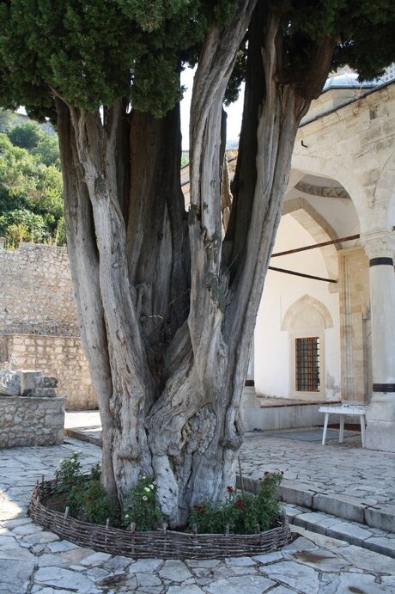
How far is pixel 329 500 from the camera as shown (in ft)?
14.8

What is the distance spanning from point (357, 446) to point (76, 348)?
27.1 ft

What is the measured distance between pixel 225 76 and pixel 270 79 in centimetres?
61

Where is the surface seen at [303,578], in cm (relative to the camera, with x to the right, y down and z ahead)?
(61, 162, 300)

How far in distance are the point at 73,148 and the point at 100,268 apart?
1.03 metres

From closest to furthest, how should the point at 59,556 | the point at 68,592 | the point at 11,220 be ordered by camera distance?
the point at 68,592 < the point at 59,556 < the point at 11,220

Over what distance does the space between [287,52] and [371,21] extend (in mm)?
725

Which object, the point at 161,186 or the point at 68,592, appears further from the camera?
the point at 161,186

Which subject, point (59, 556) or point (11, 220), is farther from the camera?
point (11, 220)

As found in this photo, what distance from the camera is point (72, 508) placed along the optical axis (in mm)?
3932

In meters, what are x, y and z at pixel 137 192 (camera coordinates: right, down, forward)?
(-0.49, -0.86, 4.24)

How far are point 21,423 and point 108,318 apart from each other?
4536 mm

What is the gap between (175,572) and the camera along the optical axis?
3000 mm

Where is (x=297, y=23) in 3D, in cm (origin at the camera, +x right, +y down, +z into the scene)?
(76, -207, 393)

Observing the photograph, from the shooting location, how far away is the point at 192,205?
355cm

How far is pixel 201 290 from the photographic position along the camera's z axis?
347 cm

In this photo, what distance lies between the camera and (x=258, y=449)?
718 centimetres

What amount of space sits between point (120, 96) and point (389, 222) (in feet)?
16.4

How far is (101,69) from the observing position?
3.25 meters

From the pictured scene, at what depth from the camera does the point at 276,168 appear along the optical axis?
408cm

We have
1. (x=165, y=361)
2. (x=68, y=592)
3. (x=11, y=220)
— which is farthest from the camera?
(x=11, y=220)

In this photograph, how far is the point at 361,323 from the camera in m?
11.2

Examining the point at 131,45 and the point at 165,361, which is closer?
the point at 131,45
